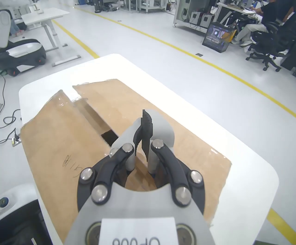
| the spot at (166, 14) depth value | 3.793 m |
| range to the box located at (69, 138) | 0.187 m |
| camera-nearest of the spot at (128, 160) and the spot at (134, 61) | The spot at (128, 160) |
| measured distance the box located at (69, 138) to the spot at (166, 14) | 5.389 m |
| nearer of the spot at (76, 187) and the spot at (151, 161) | The spot at (151, 161) |
